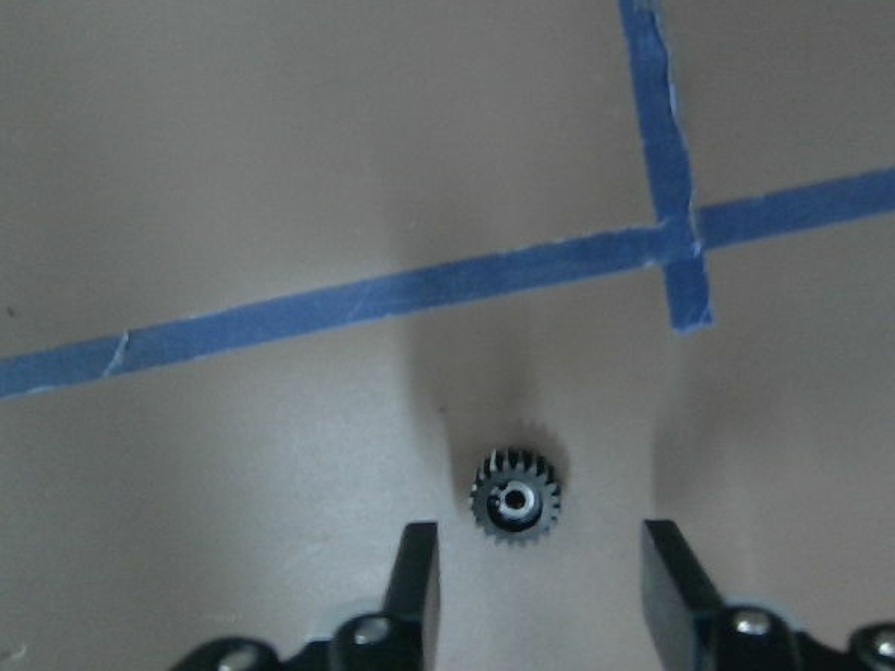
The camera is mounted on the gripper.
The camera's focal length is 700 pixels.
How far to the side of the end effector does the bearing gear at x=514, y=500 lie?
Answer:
Left: 0.5 centimetres.
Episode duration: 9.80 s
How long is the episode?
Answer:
9.80 s
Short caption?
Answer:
Small gear below blue tape lines
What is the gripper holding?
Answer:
Nothing
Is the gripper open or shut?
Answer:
The gripper is open.
